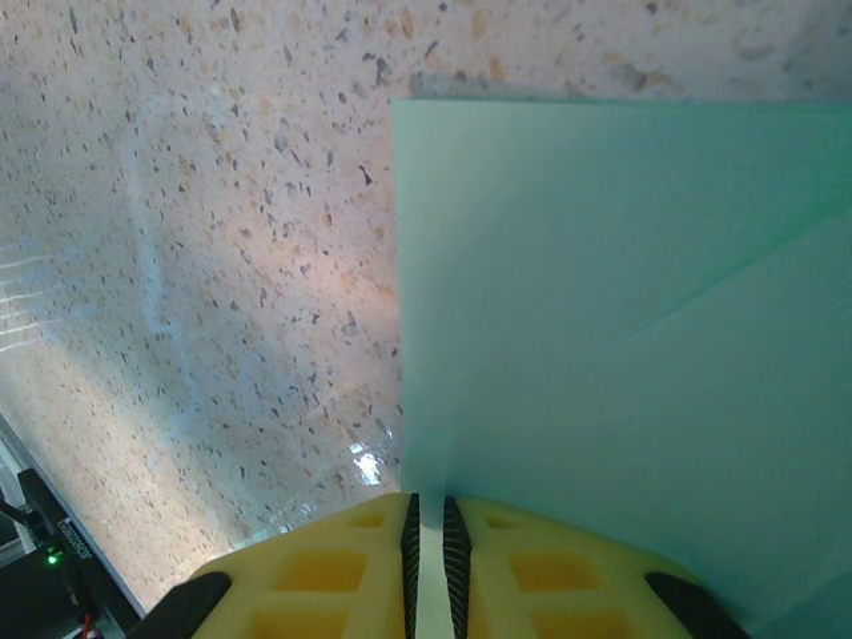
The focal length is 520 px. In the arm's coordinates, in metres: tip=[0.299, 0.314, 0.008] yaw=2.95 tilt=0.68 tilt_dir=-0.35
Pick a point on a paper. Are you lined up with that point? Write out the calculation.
Paper: pixel (626, 266)
Spot straight below the gripper: (446, 509)
Gap right in the image ≈ 0.028 m
Gap up in the image ≈ 0.050 m
Image right, in the arm's axes = (cos(yaw), sin(yaw)) = (cos(2.95), sin(2.95)) = (-0.982, 0.190)
Image up, in the arm's axes = (-sin(yaw), cos(yaw)) = (-0.190, -0.982)
Move = gap right × image right + gap up × image up = 0.028 × (-0.982, 0.190) + 0.050 × (-0.190, -0.982) = (-0.037, -0.044) m
Goal = tip + move = (0.299, 0.314) + (-0.037, -0.044) = (0.262, 0.270) m
Distance to move = √((-0.037)² + (-0.044)²) = 0.057 m
Lined up (within 0.02 m)? 0.057 ≥ 0.02, so no
